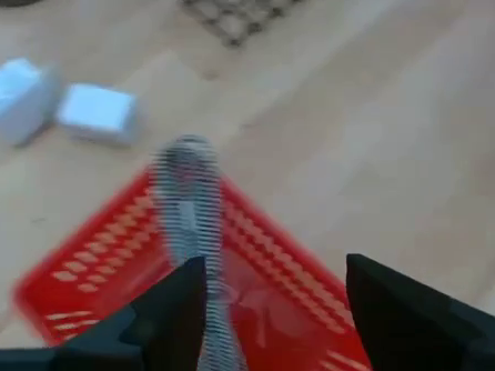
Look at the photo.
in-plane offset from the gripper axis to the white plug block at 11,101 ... Left: 15.7 cm, then up: 3.9 cm
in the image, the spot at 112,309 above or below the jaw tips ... Below
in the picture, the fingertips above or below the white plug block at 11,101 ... Below
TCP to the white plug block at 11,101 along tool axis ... 13.9 cm
